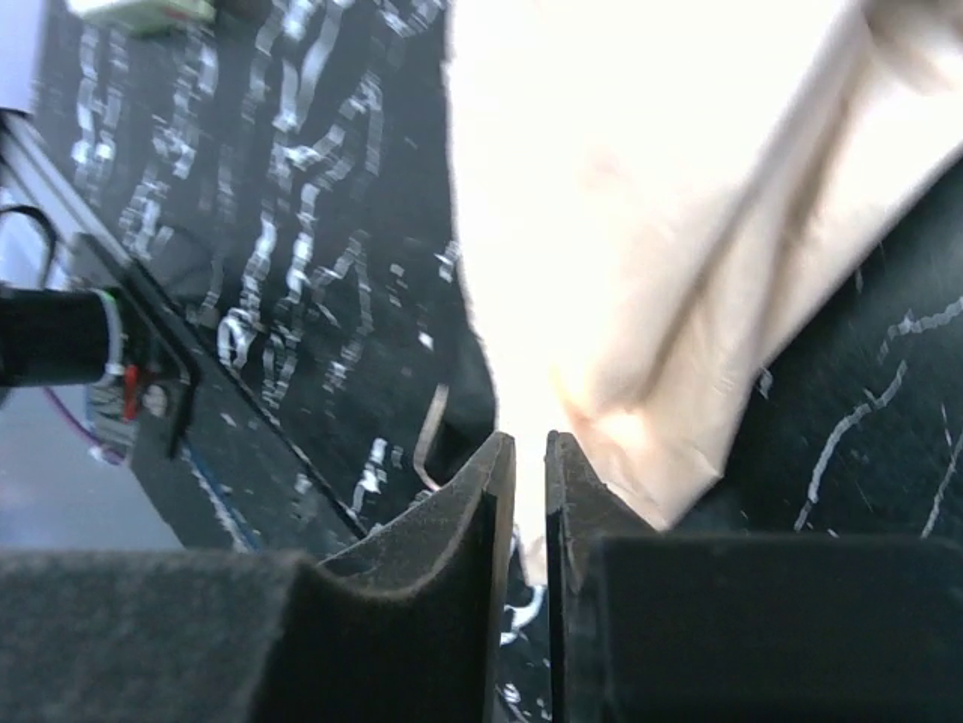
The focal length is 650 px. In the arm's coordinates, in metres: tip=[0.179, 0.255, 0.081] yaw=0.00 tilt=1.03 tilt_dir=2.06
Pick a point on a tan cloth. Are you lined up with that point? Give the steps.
Tan cloth: at (698, 149)
Spot straight below the gripper: (606, 431)
Error right in the image ~ 0.045 m
Error up in the image ~ 0.056 m
Image right, in the arm's axes = (cos(yaw), sin(yaw)) = (cos(0.00), sin(0.00)) = (1.000, 0.000)
Image up, in the arm's axes = (-sin(yaw), cos(yaw)) = (0.000, 1.000)
Move = error right * image right + error up * image up = 0.045 * (1.000, 0.000) + 0.056 * (0.000, 1.000) = (0.045, 0.056) m
Target = tip + move = (0.179, 0.255) + (0.045, 0.056) = (0.224, 0.311) m
Distance to move = sqrt(0.045**2 + 0.056**2) = 0.072 m
Lined up (within 0.02 m)? 0.072 >= 0.02, so no
